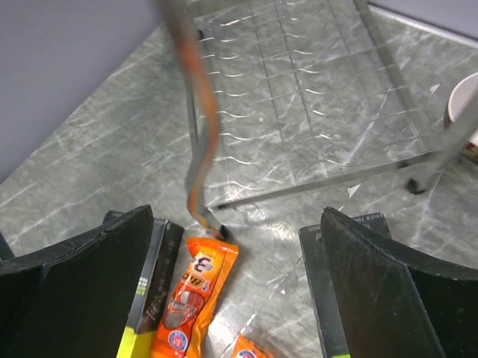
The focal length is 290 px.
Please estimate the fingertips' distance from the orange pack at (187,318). roughly 26.5cm
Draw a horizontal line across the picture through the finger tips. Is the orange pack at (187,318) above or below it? below
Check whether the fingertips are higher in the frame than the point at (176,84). no
